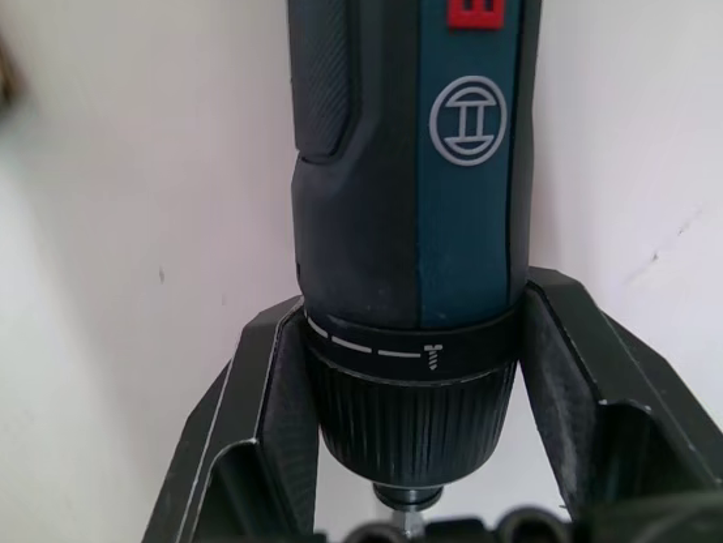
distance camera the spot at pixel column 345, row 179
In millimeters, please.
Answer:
69 mm
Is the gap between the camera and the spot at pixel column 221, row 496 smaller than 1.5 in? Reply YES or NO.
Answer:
NO
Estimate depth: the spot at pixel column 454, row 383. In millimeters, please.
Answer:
78 mm
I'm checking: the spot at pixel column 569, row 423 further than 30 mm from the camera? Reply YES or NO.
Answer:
YES
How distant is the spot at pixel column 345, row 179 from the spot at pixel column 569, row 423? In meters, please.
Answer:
0.045 m
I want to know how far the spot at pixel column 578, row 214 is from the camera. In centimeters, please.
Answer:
10.9 cm
